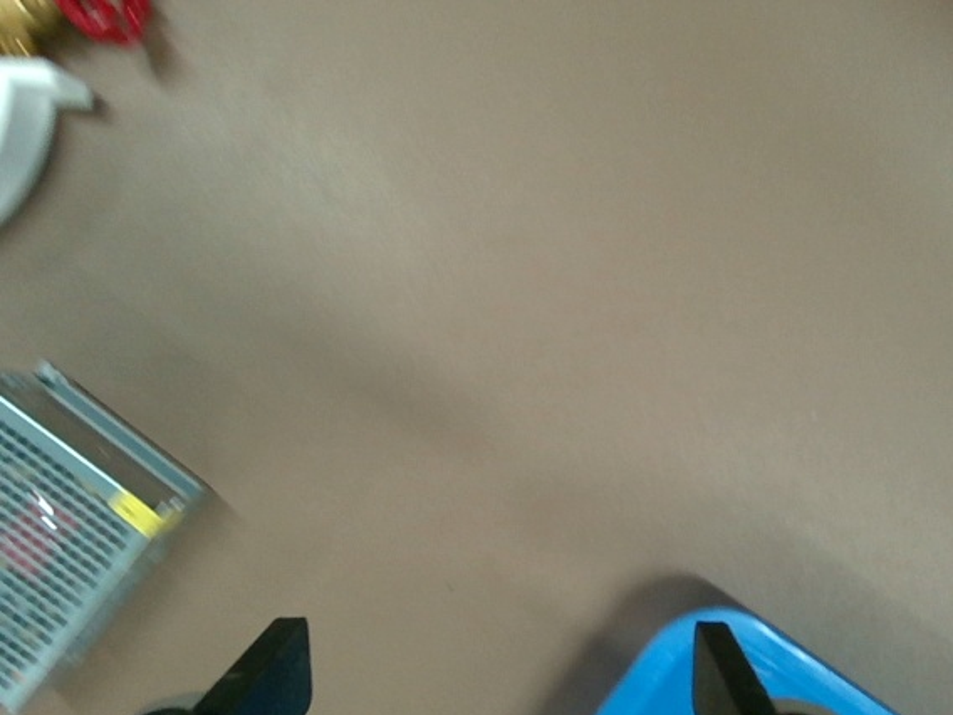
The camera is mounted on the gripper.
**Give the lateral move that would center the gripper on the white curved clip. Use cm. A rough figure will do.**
21 left

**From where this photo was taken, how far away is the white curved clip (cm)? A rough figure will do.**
28

